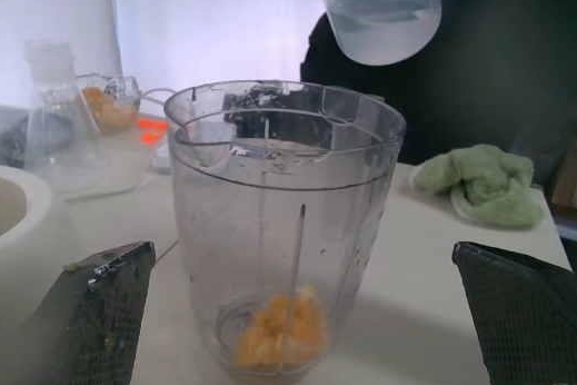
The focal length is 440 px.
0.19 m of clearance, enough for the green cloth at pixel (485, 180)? Yes
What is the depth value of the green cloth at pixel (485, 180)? About 517 mm
